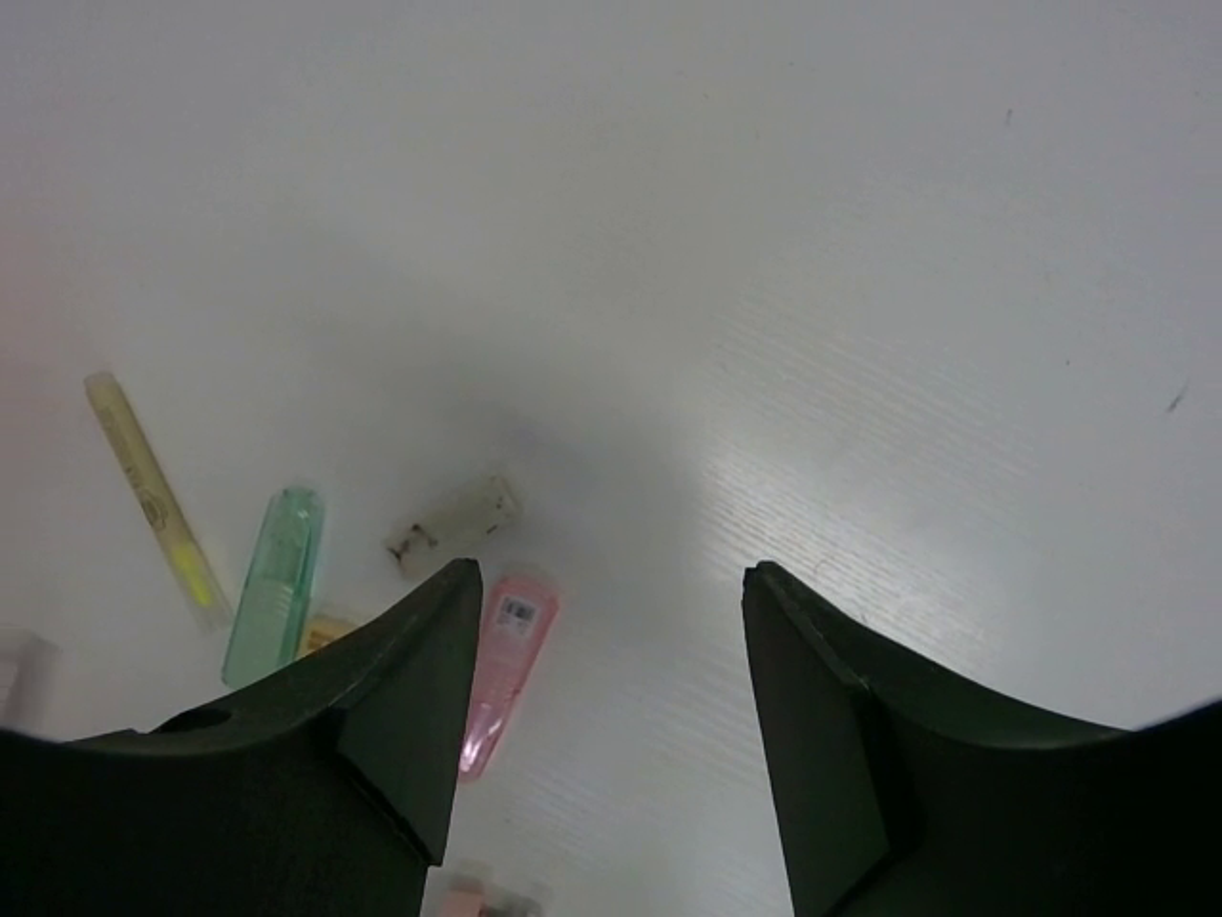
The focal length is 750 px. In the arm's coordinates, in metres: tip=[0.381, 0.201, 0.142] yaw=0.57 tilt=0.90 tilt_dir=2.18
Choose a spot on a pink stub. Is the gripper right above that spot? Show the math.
Pink stub: pixel (520, 612)
Spot straight below the gripper: (636, 538)
Offset right in the picture ≈ -0.045 m
Offset up in the picture ≈ -0.028 m
Picture right, in the arm's axes = (cos(yaw), sin(yaw)) = (cos(0.57), sin(0.57)) = (0.842, 0.540)
Picture up, in the arm's axes = (-sin(yaw), cos(yaw)) = (-0.540, 0.842)
Move = offset right × picture right + offset up × picture up = -0.045 × (0.842, 0.540) + (-0.028) × (-0.540, 0.842) = (-0.023, -0.048) m
Target = tip + move = (0.381, 0.201) + (-0.023, -0.048) = (0.358, 0.153) m
Distance to move = √((-0.023)² + (-0.048)²) = 0.053 m
Lined up (within 0.02 m)? 0.053 ≥ 0.02, so no
